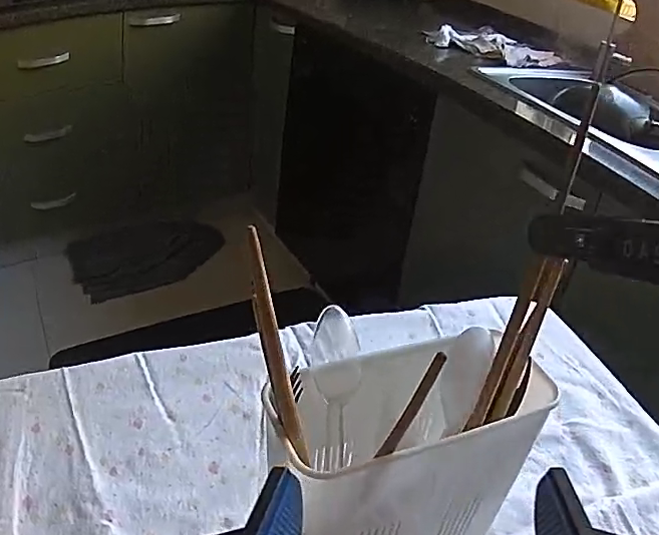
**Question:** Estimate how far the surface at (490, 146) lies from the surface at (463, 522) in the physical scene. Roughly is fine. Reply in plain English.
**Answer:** About 80 cm, straight-line.

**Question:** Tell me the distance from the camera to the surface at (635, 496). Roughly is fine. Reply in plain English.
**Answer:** Maybe 43 cm.

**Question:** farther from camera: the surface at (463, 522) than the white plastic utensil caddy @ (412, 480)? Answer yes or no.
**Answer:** Yes.

